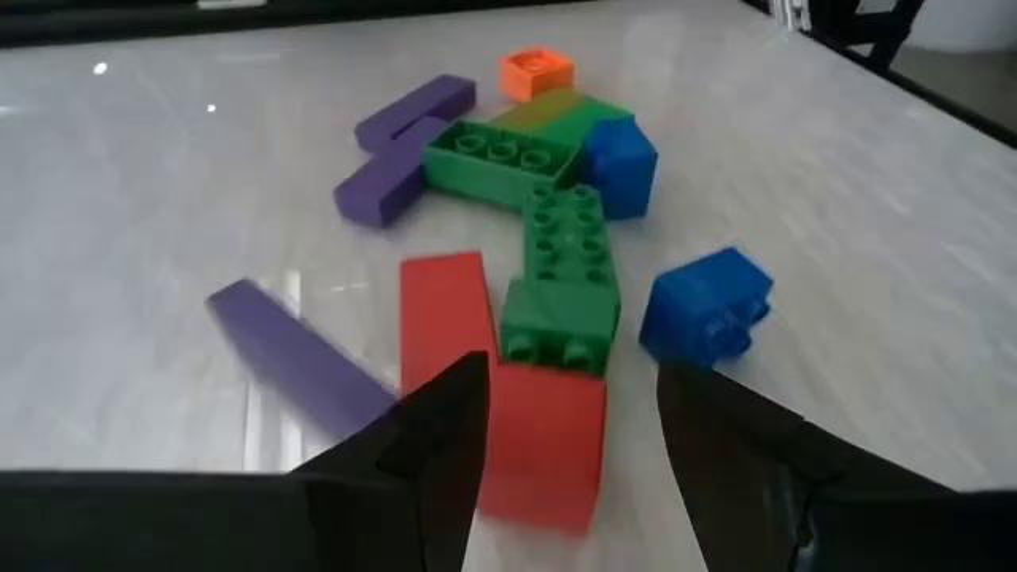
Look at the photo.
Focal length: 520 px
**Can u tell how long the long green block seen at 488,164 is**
2.7 in

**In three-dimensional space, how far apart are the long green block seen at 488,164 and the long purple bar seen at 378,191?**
1.9 in

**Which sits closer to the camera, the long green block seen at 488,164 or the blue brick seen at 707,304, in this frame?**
the blue brick

